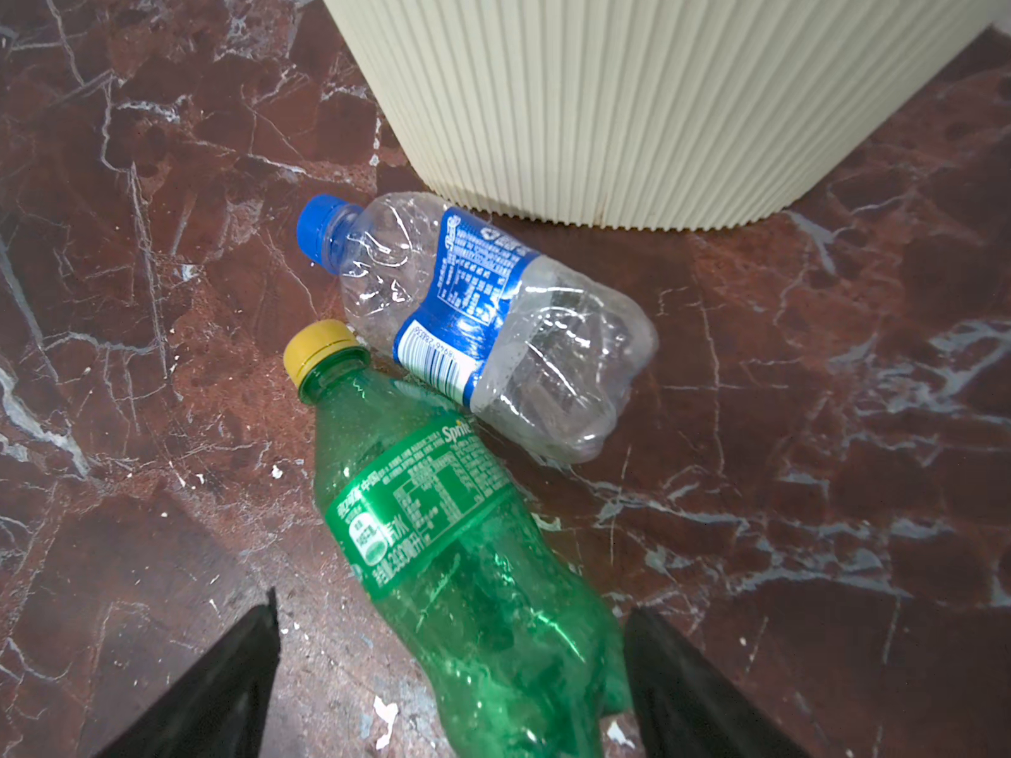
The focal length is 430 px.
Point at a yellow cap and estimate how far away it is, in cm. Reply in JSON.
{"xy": [324, 338], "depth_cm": 16.4}
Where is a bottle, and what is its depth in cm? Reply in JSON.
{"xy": [509, 630], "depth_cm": 11.8}
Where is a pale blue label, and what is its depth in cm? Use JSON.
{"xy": [446, 338], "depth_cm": 15.5}
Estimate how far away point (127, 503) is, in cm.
22.0
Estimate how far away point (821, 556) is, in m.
0.152
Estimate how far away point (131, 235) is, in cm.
25.7
